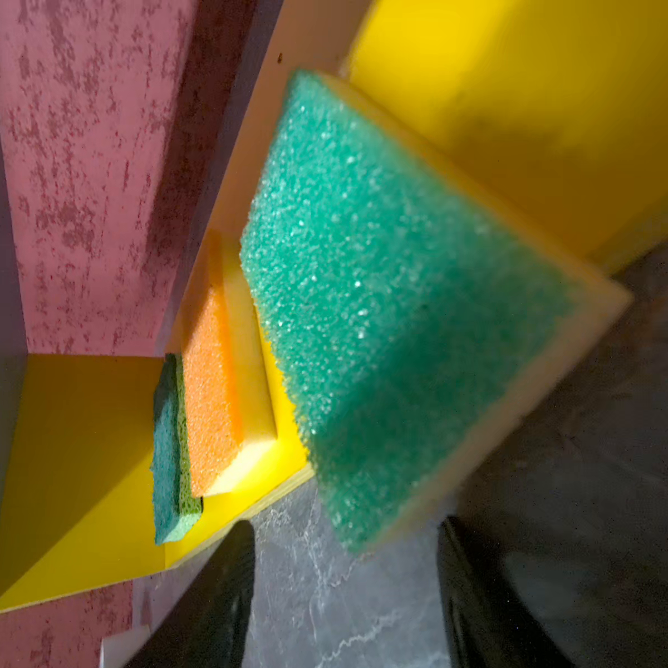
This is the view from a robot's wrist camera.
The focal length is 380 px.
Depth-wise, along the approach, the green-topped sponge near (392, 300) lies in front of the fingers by 0.4 in.
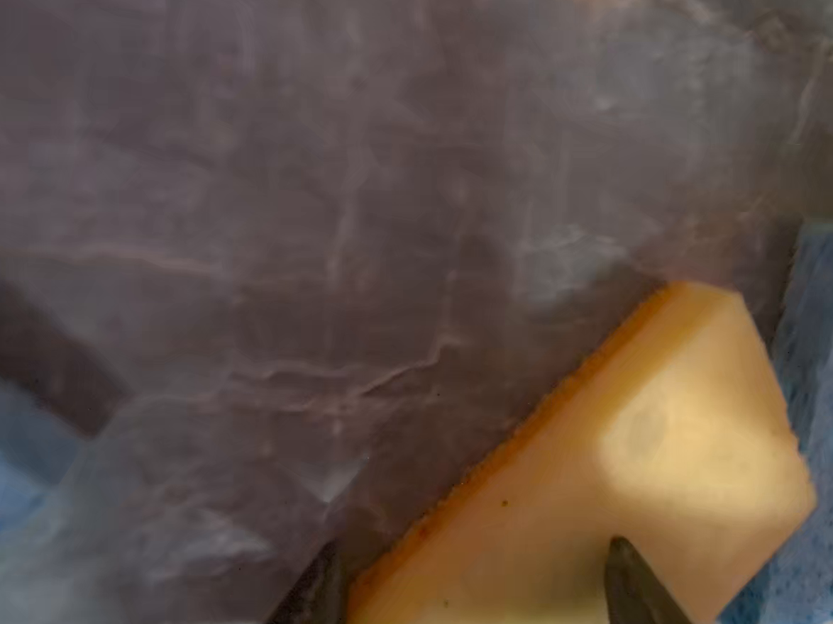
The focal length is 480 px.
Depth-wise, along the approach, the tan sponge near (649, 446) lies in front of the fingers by 0.4 in.
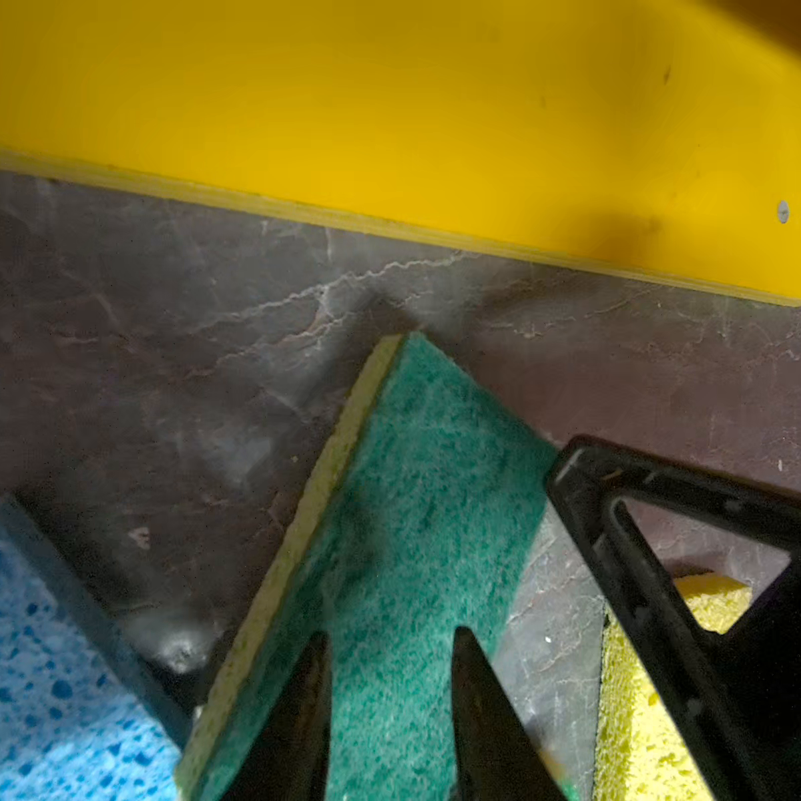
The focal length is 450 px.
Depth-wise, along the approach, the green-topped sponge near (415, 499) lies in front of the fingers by 1.3 in.
